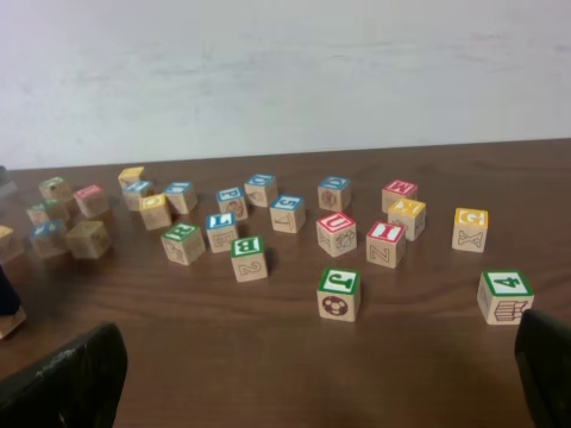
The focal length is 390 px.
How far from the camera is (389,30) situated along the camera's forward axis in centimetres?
51.4

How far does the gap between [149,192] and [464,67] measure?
465 mm

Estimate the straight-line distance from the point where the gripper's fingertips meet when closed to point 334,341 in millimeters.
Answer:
217

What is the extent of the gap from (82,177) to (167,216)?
0.266 meters

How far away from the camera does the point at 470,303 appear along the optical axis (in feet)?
1.019

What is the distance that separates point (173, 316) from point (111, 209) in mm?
254

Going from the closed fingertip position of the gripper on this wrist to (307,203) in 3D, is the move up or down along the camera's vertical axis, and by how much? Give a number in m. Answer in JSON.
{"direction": "up", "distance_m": 0.047}

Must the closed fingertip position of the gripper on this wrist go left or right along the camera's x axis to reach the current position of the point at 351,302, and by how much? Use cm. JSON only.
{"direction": "right", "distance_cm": 4.6}

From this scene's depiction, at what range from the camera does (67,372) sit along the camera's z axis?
2.97 inches

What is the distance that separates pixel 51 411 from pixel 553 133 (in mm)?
676

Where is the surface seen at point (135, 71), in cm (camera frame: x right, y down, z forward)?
(-22.6, -21.4, 59.4)

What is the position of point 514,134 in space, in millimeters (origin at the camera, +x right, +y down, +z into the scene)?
(349, -121, 563)

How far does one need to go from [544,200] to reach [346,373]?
321 mm

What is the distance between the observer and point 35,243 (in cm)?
44.5

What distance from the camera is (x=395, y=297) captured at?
328 mm

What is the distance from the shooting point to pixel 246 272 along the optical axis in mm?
370

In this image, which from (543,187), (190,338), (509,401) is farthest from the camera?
(543,187)

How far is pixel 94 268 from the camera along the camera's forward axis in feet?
1.403

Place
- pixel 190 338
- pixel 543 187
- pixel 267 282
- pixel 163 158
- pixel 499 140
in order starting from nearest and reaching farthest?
pixel 190 338 < pixel 267 282 < pixel 543 187 < pixel 499 140 < pixel 163 158

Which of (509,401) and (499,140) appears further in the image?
(499,140)

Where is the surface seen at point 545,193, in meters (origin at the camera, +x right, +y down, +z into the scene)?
(0.307, -0.025, 0.433)

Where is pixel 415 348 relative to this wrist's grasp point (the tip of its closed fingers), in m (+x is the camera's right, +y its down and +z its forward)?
(0.091, 0.066, 0.187)

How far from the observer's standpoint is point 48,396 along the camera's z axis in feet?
0.231

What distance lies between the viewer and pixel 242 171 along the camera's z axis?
1.939 ft

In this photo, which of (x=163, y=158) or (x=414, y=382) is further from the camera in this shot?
(x=163, y=158)

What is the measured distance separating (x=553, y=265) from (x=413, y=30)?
1.157ft

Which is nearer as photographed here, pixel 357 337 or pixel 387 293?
pixel 357 337
